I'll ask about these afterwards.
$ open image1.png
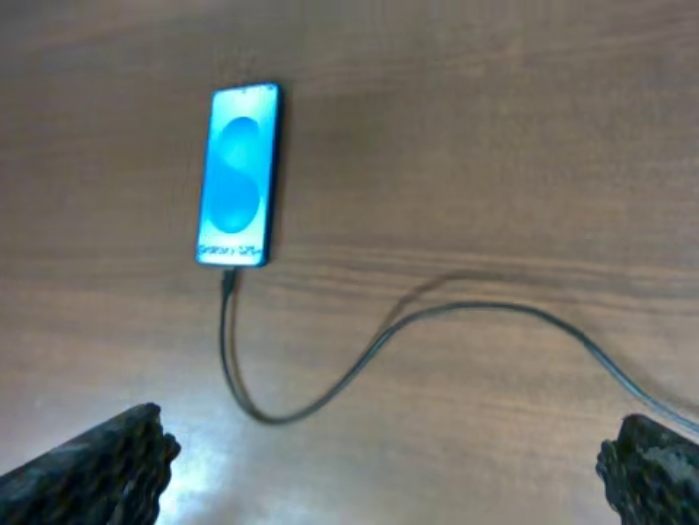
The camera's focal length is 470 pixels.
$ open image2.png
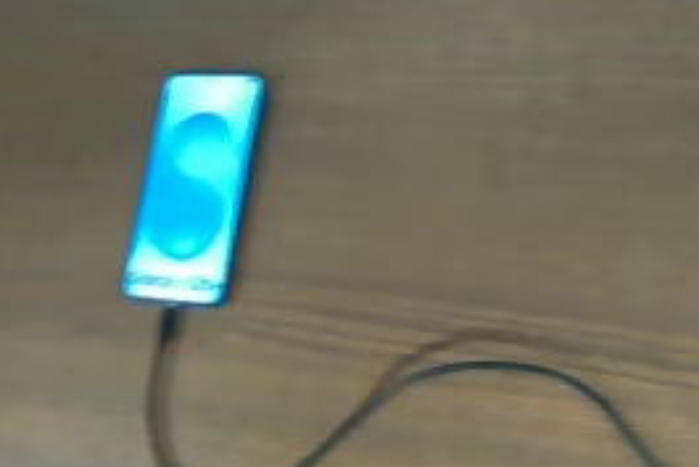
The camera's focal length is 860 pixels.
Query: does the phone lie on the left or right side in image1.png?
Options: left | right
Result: left
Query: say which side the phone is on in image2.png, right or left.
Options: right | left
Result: left
